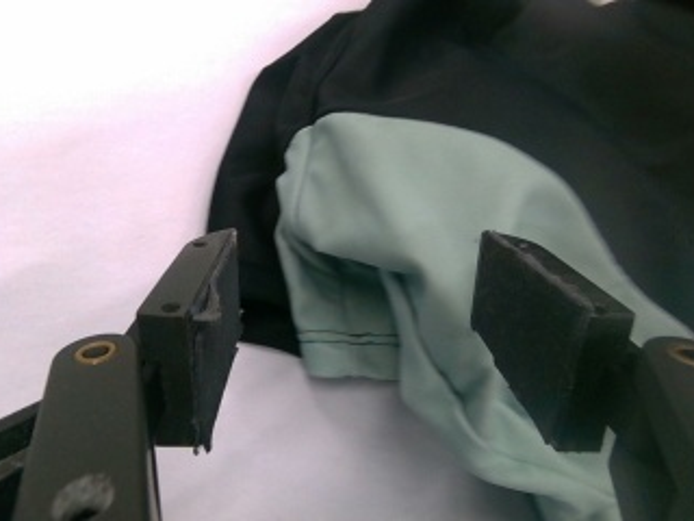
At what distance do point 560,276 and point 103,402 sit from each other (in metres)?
0.07

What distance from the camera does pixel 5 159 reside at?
0.16 metres

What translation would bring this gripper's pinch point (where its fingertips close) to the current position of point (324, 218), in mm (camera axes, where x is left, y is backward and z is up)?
(9, -51, 17)

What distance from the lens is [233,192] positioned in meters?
0.18

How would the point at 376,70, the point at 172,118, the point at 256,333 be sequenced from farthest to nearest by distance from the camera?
the point at 376,70
the point at 172,118
the point at 256,333

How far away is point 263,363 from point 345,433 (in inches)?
1.44

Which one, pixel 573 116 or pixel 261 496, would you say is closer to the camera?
pixel 261 496

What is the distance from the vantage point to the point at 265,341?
0.536ft

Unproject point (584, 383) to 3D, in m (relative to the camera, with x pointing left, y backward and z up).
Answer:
(-0.036, -0.075, -0.019)

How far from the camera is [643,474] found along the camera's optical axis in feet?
0.22

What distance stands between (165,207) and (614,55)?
0.26m

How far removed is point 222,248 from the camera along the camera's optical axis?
0.299 ft

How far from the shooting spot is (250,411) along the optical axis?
15.2 centimetres

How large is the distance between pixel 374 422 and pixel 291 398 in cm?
3.1

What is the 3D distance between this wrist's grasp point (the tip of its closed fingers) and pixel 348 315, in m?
0.06

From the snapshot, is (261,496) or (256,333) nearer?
(261,496)

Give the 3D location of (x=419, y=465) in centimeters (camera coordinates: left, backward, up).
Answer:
(-2.5, -16.6, -7.1)

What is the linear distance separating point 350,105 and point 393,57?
47mm

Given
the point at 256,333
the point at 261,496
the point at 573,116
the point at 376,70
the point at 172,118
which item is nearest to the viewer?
the point at 261,496

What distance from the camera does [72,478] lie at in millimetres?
46

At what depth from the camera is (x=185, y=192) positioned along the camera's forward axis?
179mm

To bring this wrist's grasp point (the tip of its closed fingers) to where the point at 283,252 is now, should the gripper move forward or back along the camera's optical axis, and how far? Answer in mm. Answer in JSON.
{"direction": "forward", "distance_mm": 57}

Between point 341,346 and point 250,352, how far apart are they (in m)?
0.03

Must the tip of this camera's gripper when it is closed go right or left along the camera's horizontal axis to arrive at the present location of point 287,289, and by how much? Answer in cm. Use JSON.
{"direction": "left", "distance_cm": 2.3}

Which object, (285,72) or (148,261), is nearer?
(148,261)

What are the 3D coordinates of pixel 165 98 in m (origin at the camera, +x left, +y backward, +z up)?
(0.077, -0.195, 0.069)

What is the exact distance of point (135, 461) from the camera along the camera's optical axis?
1.91 inches
